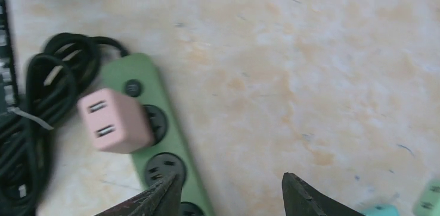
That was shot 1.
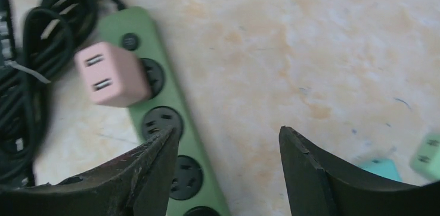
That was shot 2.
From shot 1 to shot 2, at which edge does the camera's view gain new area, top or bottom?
bottom
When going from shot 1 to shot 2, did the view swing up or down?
down
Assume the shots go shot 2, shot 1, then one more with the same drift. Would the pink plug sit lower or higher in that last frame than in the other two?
lower
